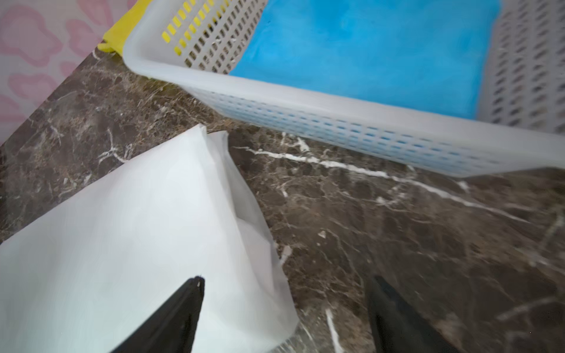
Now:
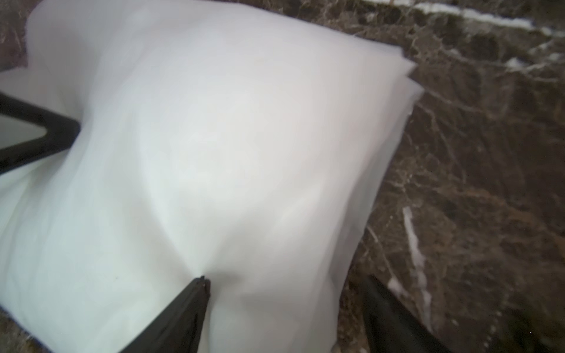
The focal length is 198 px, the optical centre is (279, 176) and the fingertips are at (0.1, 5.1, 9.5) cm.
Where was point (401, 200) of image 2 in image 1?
[324, 303]
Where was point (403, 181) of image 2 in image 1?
[324, 289]
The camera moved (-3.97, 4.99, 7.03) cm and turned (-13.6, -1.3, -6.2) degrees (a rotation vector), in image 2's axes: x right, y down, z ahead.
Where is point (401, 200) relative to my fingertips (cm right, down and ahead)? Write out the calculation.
Same point in image 1: (324, 303)
Lens distortion: small
With the camera's turn undone = (324, 303) rotated by (13.6, 1.3, 6.2) degrees = (313, 249)
Shift in x = 313 - 401 = -88 px
Pixels from centre = 313 - 279 = 34 px
Depth = (focal length · move right - pixels from centre · move ahead) / shift = (198 · (-3.97) - 34 · 7.03) / (-88) = (-786.06 - 239.02) / (-88) = -1025.08 / (-88) = 11.6 cm
Right of the camera = (x - centre x) · depth / focal length = (401 - 279) · 11.6 / 198 = 7.1 cm
Down from the camera = (y - centre y) · depth / focal length = (200 - 176) · 11.6 / 198 = 1.4 cm
Offset = (right, down, depth) - fingertips = (7.1, 1.4, 11.6) - (0.1, 5.1, 9.5) = (7.0, -3.7, 2.1) cm
Between the fingers? no
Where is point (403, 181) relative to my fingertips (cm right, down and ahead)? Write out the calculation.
Same point in image 1: (324, 289)
Lens distortion: small
With the camera's turn undone = (324, 289) rotated by (13.6, 1.3, 6.2) degrees = (315, 237)
Shift in x = 315 - 403 = -88 px
Pixels from centre = 315 - 279 = 36 px
Depth = (focal length · move right - pixels from centre · move ahead) / shift = (198 · (-3.97) - 36 · 7.03) / (-88) = (-786.06 - 253.08) / (-88) = -1039.14 / (-88) = 11.8 cm
Right of the camera = (x - centre x) · depth / focal length = (403 - 279) · 11.8 / 198 = 7.4 cm
Down from the camera = (y - centre y) · depth / focal length = (181 - 176) · 11.8 / 198 = 0.3 cm
Offset = (right, down, depth) - fingertips = (7.4, 0.3, 11.8) - (0.1, 5.1, 9.5) = (7.3, -4.8, 2.3) cm
Between the fingers? no
